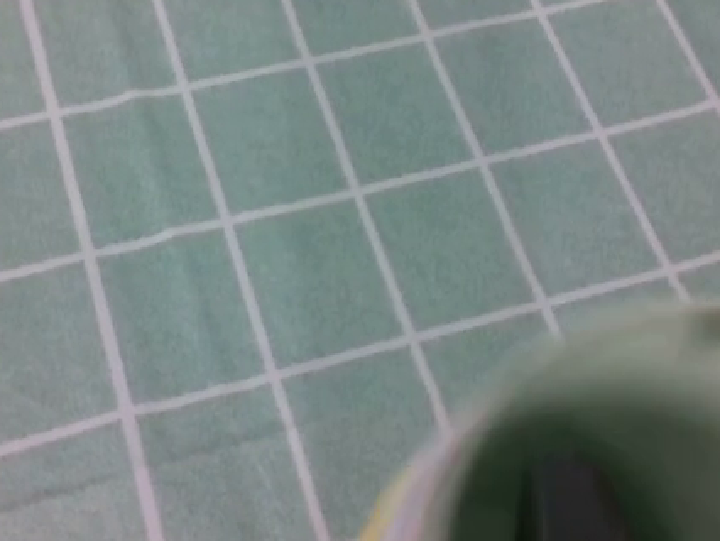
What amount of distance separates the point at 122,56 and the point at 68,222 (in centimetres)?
6.3

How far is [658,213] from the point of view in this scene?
327mm

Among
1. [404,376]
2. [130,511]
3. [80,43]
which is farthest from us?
[80,43]

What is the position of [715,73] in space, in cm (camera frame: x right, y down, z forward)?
(11.9, -6.7, 35.4)

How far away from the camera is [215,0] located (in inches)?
13.41

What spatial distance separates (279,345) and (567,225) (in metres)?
0.10

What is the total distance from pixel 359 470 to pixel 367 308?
48 millimetres

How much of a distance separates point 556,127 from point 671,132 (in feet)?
0.12

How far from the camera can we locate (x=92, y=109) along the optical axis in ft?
1.03

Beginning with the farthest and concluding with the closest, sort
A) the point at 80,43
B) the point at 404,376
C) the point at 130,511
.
the point at 80,43 > the point at 404,376 > the point at 130,511

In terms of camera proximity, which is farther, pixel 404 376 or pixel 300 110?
pixel 300 110

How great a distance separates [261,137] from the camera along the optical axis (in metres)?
0.32

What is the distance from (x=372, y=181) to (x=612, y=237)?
2.97 inches

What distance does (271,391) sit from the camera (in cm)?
28.4

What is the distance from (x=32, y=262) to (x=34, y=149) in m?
0.04

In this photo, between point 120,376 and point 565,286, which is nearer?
point 120,376

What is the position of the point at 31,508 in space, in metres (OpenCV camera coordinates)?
(-0.085, 0.061, 0.261)

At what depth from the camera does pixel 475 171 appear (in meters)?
0.33

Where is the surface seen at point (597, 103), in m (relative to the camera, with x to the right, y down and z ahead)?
(0.078, -0.055, 0.343)

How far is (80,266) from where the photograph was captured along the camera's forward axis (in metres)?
0.29

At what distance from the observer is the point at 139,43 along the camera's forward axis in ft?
1.08

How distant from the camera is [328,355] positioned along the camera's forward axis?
29.1 cm
